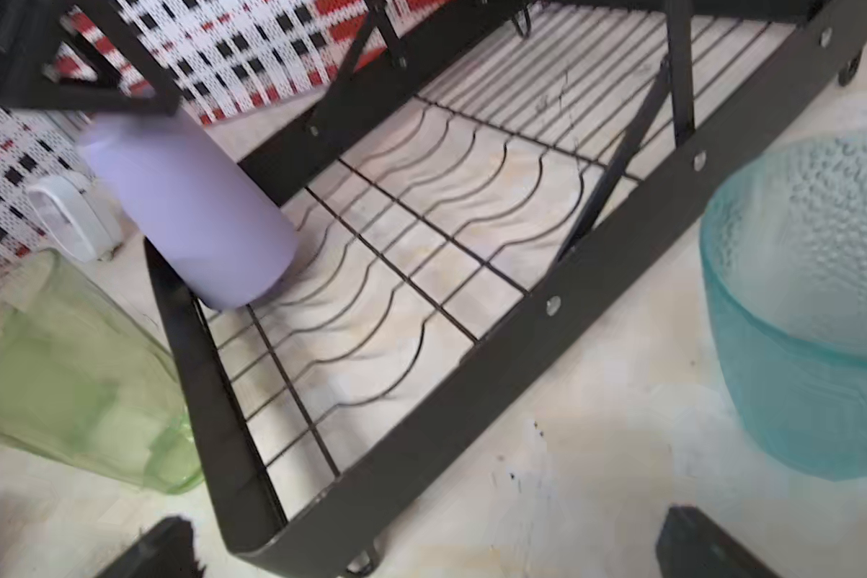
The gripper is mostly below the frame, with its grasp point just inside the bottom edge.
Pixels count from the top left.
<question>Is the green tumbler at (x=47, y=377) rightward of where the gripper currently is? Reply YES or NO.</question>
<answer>NO</answer>
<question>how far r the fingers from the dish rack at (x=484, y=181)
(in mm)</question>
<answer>280mm</answer>
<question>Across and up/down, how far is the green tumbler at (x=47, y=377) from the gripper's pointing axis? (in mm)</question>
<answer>169mm left, then 48mm down</answer>
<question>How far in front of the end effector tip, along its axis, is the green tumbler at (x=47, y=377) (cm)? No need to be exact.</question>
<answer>11cm</answer>
